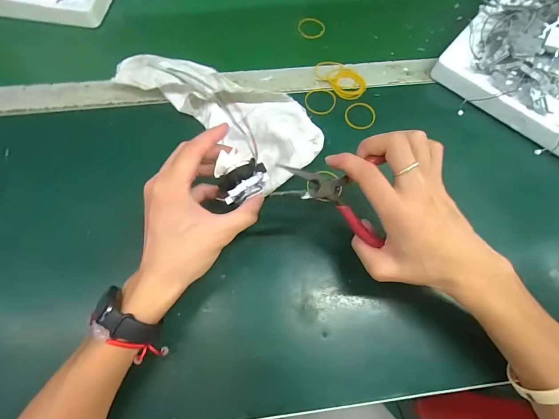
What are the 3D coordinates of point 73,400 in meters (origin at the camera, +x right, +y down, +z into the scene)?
(-0.149, 0.138, 0.233)

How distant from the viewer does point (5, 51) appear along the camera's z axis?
0.506 meters

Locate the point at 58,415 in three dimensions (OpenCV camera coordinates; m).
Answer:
(-0.157, 0.147, 0.229)

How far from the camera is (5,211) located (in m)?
0.452

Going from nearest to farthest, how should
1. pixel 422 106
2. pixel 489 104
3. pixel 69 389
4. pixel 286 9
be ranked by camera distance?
pixel 69 389, pixel 489 104, pixel 422 106, pixel 286 9

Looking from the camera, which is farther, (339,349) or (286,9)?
(286,9)

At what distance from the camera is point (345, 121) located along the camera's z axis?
0.400 metres

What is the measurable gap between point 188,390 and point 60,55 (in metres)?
0.562

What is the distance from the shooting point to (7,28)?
0.499 metres

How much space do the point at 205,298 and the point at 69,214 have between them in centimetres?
31.1

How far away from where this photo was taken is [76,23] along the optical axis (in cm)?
45.2

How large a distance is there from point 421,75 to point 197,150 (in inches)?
13.16

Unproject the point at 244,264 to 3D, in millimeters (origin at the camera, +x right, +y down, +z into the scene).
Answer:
(-40, 62, 365)

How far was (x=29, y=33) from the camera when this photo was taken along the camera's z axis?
1.668ft

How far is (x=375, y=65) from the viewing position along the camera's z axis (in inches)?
17.13

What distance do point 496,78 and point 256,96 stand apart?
0.303m

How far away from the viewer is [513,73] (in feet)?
1.310

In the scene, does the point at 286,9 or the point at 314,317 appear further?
the point at 286,9

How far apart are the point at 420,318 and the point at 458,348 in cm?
4.4

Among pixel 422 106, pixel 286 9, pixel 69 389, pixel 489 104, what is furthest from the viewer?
pixel 286 9

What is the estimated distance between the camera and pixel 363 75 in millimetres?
433

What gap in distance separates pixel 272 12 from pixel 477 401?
1.043m

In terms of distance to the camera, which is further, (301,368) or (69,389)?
(301,368)
